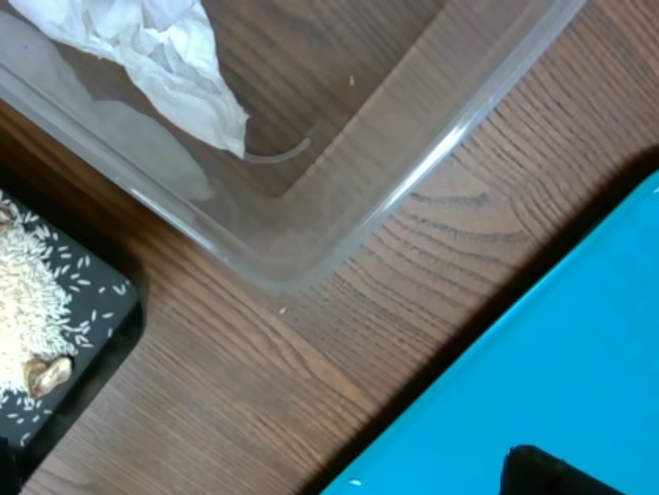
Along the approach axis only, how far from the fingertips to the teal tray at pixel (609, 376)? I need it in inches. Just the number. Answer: 6.5
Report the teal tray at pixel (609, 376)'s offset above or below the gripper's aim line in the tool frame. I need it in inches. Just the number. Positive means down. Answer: 4.0
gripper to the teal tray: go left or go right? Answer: right
